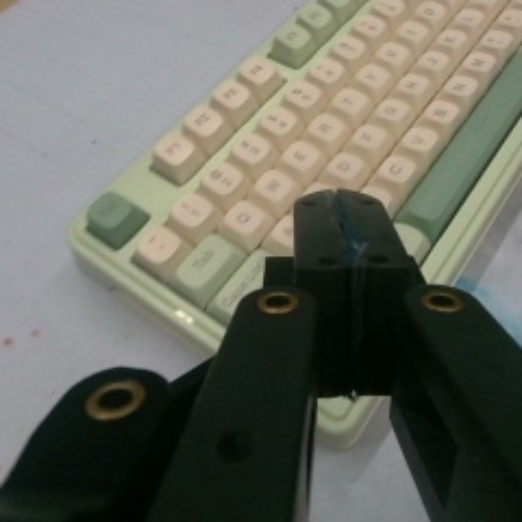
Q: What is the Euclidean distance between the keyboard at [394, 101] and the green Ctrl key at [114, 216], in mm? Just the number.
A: 130
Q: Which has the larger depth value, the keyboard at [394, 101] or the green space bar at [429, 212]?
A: keyboard
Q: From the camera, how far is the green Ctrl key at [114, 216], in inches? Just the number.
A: 7.3
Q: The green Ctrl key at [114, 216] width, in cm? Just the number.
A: 2.0
